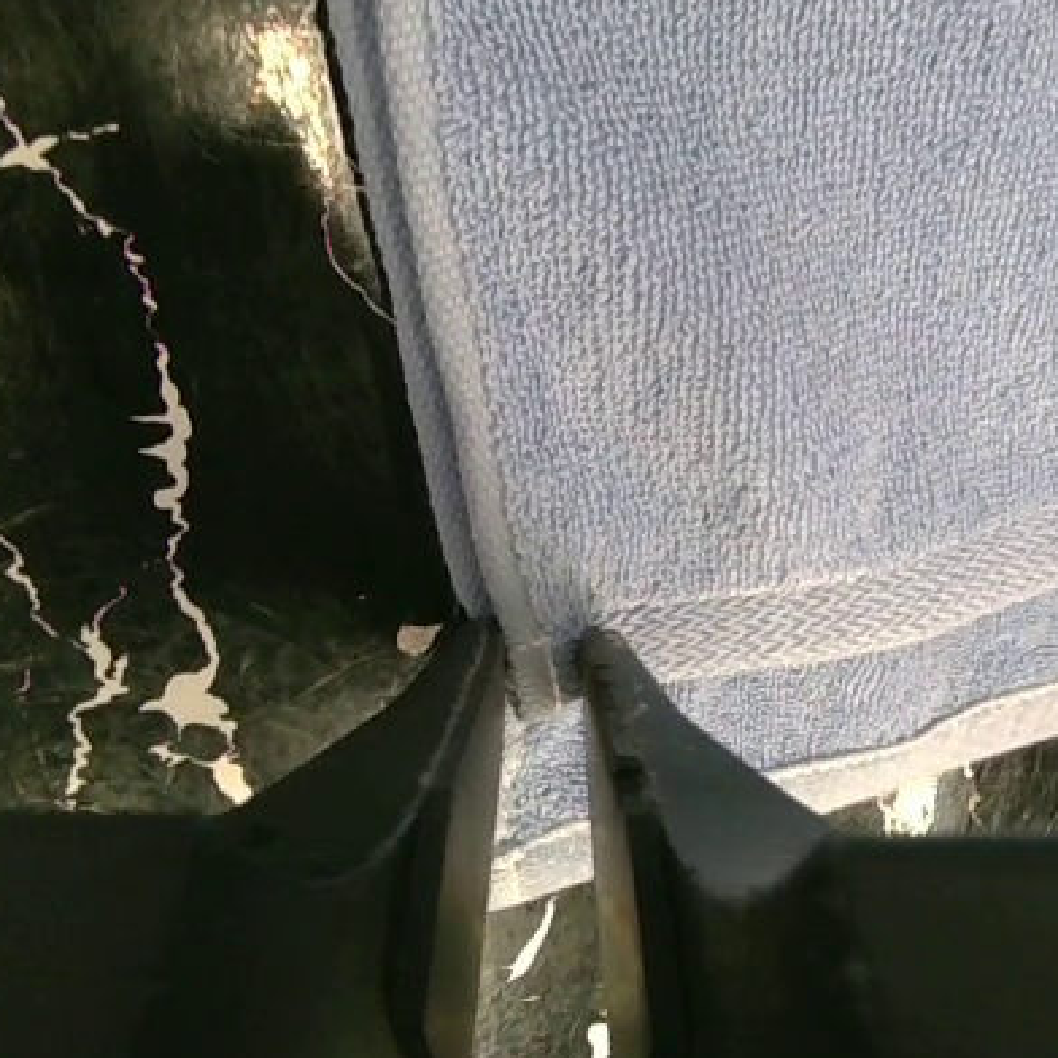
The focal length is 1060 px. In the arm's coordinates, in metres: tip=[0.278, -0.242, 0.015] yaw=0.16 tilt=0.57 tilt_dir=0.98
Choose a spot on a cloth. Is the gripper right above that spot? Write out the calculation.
Cloth: at (900, 255)
Spot straight below the gripper: (530, 648)
Gap right in the image ≈ 0.055 m
Gap up in the image ≈ 0.053 m
Image right, in the arm's axes = (cos(yaw), sin(yaw)) = (cos(0.16), sin(0.16)) = (0.987, 0.159)
Image up, in the arm's axes = (-sin(yaw), cos(yaw)) = (-0.159, 0.987)
Move = gap right × image right + gap up × image up = 0.055 × (0.987, 0.159) + 0.053 × (-0.159, 0.987) = (0.046, 0.061) m
New position = tip + move = (0.278, -0.242) + (0.046, 0.061) = (0.324, -0.181) m
Distance to move = √(0.046² + 0.061²) = 0.076 m
Lined up (within 0.02 m)? 0.076 ≥ 0.02, so no
